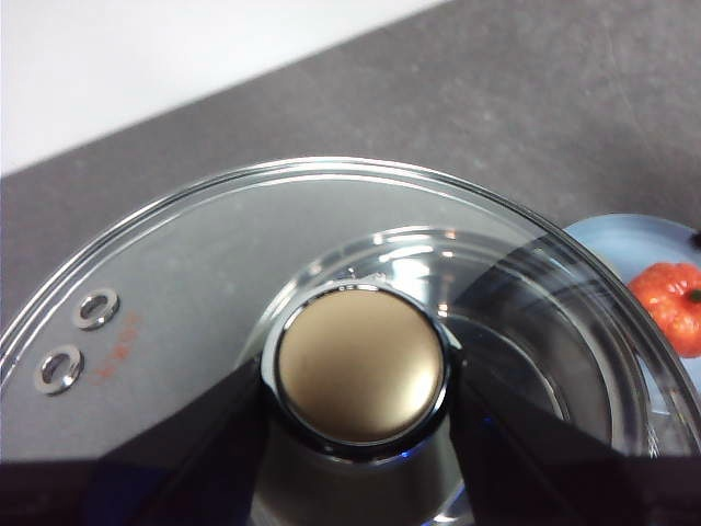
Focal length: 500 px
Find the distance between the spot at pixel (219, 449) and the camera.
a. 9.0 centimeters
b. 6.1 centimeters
a

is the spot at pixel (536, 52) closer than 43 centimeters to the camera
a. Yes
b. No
b

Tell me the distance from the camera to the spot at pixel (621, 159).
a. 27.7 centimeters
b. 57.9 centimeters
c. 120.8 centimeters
b

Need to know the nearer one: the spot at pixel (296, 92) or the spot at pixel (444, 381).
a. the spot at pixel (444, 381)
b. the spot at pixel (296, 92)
a

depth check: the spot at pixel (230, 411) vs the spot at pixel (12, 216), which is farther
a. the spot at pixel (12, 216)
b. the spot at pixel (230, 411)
a

